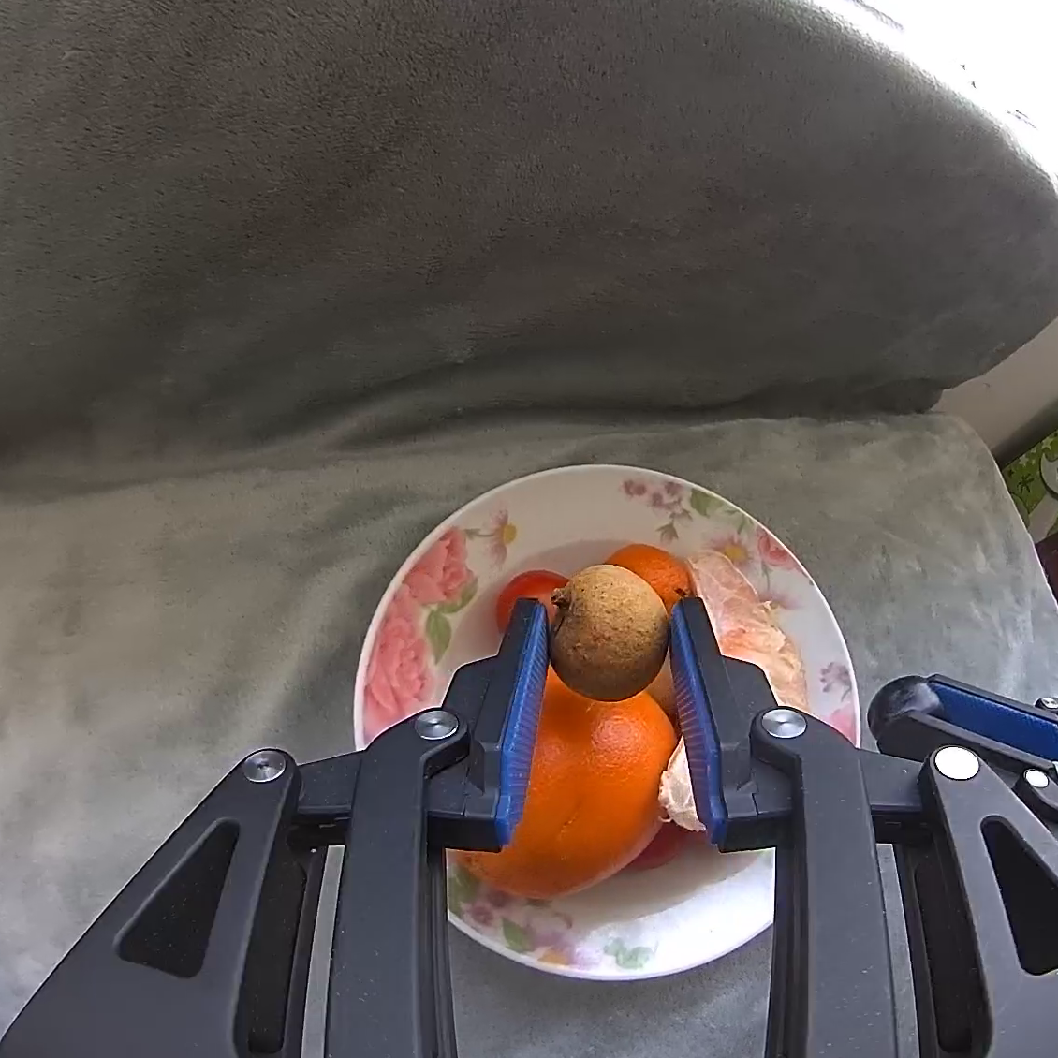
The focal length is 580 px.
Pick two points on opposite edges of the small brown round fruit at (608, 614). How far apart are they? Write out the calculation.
Actual size ≈ 3.0 cm
Edges: (608, 564), (608, 701)
Size in the image = 701 − 564 = 137 px
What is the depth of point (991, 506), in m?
0.344
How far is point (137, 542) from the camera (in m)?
0.157
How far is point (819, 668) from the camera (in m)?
0.206
